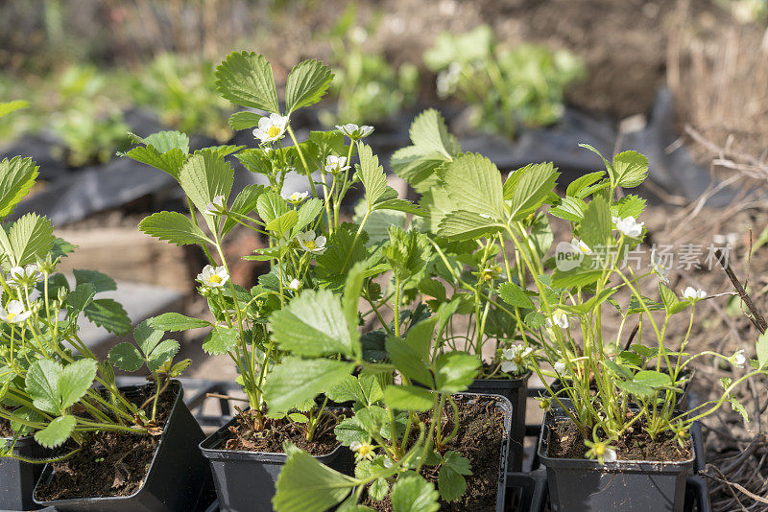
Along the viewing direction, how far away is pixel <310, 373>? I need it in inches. 19.2 inches.
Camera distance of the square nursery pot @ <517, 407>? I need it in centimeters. 68.5 centimeters.
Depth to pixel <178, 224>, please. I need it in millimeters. 581 millimeters.
